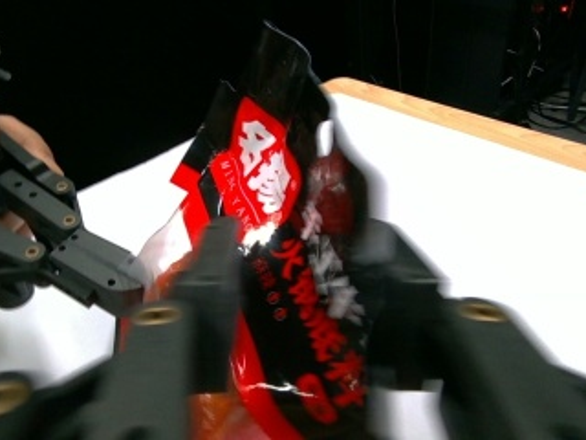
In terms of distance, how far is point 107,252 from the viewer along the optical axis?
15.7 cm

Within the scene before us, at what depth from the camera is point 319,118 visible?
0.10 m

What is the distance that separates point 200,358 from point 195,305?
1.1 centimetres

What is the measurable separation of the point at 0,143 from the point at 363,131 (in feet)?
1.30

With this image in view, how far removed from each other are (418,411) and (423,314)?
0.19 meters

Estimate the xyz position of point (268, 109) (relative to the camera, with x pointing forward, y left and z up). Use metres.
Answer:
(0.114, 0.007, 0.032)

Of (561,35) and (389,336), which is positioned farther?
(561,35)

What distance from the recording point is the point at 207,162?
14.0 cm

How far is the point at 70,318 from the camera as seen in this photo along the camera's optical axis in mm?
330

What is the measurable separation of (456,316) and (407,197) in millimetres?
329

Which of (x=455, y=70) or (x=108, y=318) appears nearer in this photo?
(x=108, y=318)

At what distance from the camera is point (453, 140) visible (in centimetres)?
44.7

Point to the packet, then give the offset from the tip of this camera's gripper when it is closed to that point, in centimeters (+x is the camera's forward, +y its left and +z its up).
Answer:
(279,220), offset (-1.2, 0.4, 0.6)

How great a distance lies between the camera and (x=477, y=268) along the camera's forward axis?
12.24 inches

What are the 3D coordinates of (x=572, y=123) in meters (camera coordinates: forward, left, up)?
(1.615, -1.075, 0.372)

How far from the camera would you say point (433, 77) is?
151.2cm

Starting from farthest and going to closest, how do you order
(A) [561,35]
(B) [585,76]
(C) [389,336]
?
1. (A) [561,35]
2. (B) [585,76]
3. (C) [389,336]

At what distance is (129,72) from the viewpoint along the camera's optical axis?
1.03 meters
